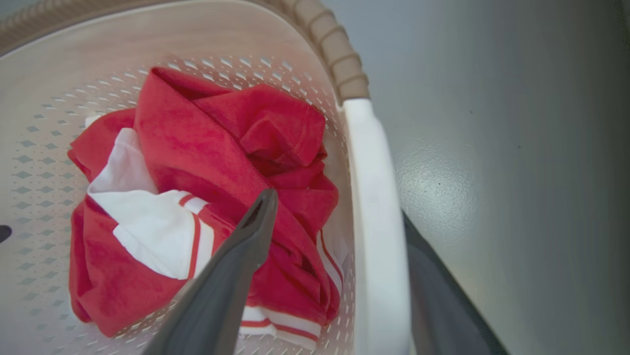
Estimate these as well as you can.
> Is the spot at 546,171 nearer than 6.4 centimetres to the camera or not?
no
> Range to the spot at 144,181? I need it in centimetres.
The spot at 144,181 sits about 14.1 centimetres away.
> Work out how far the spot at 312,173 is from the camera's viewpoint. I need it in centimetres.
16.5 centimetres or so.
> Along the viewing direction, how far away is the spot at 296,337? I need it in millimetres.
About 140 millimetres.
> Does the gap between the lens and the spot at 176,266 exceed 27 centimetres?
no
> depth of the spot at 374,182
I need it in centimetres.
5.9 centimetres from the camera.
